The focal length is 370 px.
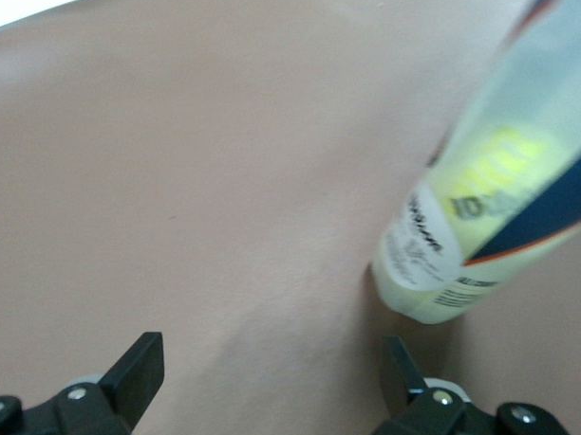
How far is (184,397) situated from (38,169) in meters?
0.207

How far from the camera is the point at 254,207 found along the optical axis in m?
0.291

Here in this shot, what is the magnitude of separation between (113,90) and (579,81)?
0.354 m

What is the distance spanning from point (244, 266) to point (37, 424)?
0.164m

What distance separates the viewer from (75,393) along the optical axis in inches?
4.11

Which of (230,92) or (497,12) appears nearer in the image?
(230,92)

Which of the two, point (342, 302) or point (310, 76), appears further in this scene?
point (310, 76)

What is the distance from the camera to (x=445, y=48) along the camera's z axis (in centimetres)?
49.1

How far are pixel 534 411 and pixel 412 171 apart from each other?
0.878 feet

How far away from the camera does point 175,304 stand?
0.776 feet

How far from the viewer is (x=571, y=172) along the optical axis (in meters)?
0.133

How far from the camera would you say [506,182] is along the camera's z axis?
15.1 cm

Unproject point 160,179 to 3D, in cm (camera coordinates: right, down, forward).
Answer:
(-10.3, -3.0, 29.3)

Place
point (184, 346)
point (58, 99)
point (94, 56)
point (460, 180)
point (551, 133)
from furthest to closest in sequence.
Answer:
point (94, 56), point (58, 99), point (184, 346), point (460, 180), point (551, 133)

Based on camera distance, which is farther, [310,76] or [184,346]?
[310,76]

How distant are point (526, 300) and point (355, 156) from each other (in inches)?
7.15

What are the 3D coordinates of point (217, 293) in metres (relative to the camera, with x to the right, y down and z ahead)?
(-0.048, 0.050, 0.245)

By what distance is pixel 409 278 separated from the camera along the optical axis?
22.1 cm

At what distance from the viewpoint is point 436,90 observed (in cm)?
42.7

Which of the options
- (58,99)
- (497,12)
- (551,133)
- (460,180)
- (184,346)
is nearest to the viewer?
(551,133)

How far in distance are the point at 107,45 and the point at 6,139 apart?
6.07 inches

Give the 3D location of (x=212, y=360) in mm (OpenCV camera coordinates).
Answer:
(-47, 86, 220)

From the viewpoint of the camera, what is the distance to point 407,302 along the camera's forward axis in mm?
235
